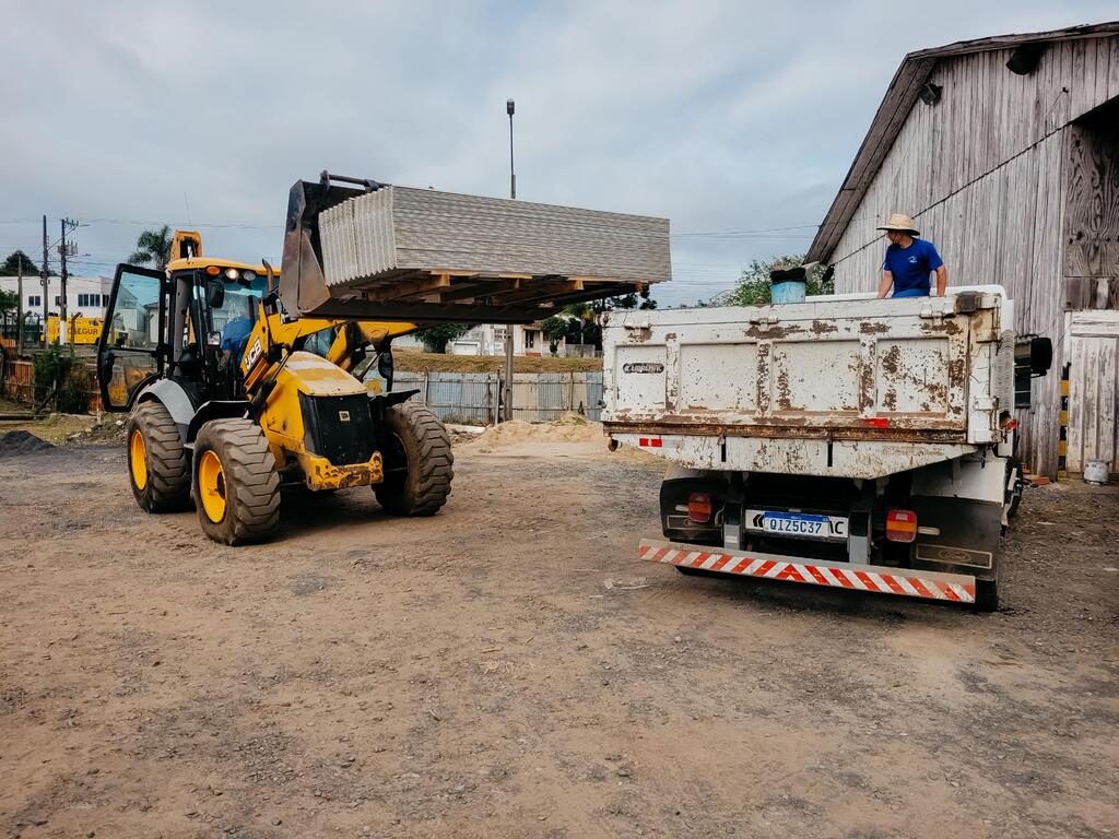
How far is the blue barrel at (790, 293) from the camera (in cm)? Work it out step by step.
Edges: (770, 293), (805, 291)
Physical size: about 25.5 cm
Apparent size = sqrt((805 - 770)^2 + (293 - 291)^2) = 35 px
Focal length: about 860 px
Distance = focal length * physical size / apparent size = 860 * 25.5 / 35 = 626.6 cm
